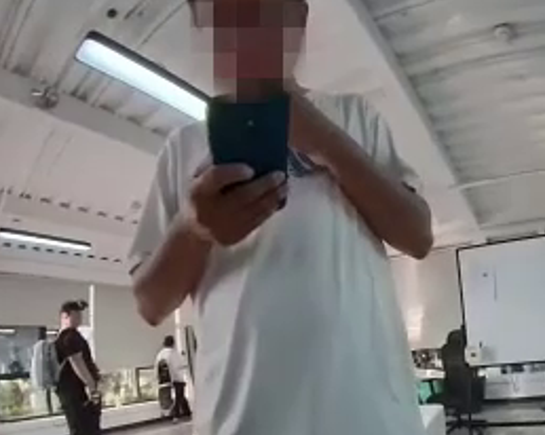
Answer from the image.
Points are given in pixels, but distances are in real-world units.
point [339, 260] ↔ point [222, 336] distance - 0.196 metres.
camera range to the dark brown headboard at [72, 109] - Dark brown headboard not visible.
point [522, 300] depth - 1.606 metres.
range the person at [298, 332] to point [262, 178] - 0.196 metres.
